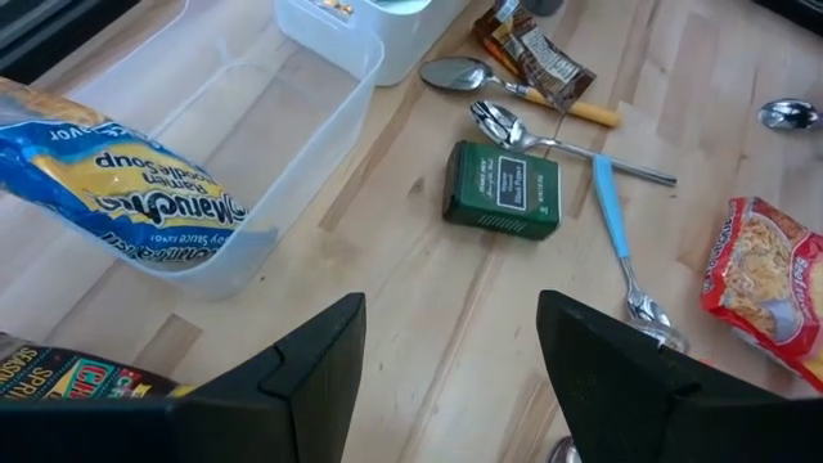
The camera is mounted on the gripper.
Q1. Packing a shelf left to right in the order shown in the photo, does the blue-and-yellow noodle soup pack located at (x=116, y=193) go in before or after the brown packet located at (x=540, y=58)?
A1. Before

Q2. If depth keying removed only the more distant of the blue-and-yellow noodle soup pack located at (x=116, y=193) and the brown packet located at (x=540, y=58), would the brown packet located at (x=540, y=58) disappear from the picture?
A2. Yes

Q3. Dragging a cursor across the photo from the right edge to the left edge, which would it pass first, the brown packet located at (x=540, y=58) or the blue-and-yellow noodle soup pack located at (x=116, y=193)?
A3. The brown packet

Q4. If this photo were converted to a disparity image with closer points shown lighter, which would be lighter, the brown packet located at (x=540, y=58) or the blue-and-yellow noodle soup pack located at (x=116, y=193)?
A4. The blue-and-yellow noodle soup pack

